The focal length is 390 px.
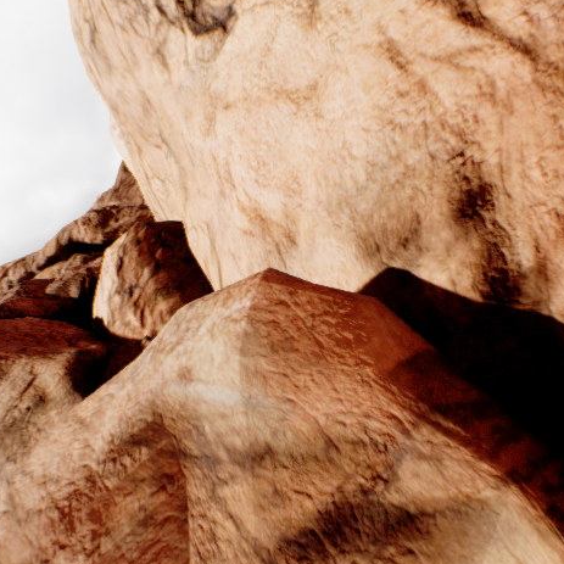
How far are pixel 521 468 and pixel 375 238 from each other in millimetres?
2567

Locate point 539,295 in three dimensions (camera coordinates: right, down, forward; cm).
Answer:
(234, 13, 345)

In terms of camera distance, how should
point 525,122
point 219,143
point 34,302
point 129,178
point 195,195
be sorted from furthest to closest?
point 129,178
point 34,302
point 195,195
point 219,143
point 525,122

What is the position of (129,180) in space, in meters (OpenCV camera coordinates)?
(-14.07, -9.16, 37.91)

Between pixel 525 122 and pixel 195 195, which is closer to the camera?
pixel 525 122

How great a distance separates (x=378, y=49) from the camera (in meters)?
4.52

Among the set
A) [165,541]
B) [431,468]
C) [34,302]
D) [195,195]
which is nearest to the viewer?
[431,468]

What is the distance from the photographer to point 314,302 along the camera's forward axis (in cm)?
361

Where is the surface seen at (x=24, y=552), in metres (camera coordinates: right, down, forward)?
(-2.86, 3.03, 4.20)

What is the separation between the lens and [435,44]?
4.08 m

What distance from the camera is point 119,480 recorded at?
13.7 ft

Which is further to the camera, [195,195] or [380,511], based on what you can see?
[195,195]

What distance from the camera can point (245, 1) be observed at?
693 cm

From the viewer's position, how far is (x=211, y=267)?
7.59 metres

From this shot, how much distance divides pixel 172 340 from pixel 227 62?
5.12m

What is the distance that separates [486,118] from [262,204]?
2978mm

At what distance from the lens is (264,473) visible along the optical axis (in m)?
3.51

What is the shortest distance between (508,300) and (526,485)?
1585mm

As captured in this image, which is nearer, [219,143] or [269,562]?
[269,562]

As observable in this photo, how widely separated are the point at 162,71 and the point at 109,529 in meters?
8.13

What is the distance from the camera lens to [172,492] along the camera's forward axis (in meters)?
4.12

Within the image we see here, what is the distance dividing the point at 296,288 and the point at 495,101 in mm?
2540

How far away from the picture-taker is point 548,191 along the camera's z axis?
11.0 ft
